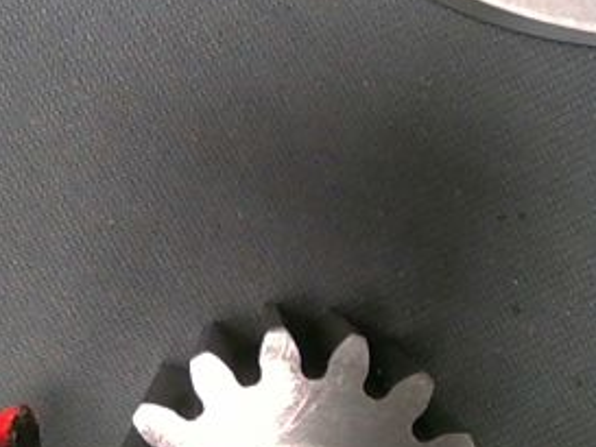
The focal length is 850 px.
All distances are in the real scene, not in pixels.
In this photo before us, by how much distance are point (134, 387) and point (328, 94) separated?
46mm

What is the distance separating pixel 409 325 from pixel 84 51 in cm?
5.5

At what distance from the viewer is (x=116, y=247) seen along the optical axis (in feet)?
0.36

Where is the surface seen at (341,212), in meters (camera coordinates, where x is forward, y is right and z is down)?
(0.111, 0.006, -0.001)

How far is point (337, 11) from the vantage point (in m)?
0.11

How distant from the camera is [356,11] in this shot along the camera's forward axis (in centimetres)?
11.1

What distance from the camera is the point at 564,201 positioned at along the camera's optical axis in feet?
0.37

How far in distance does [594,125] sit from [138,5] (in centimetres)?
6.2

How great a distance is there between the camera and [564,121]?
0.11 metres

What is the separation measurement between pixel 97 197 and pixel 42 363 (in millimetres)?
22

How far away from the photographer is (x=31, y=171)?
4.27 inches

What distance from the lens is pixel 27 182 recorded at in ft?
0.35

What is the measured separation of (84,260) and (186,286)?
0.01 meters

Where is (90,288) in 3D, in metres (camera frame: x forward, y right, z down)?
(0.109, -0.027, 0.008)

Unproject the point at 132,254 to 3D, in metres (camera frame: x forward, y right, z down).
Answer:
(0.109, -0.021, 0.004)

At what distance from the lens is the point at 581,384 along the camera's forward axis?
4.46 inches

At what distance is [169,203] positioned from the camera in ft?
0.36

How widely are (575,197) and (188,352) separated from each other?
5.5 cm
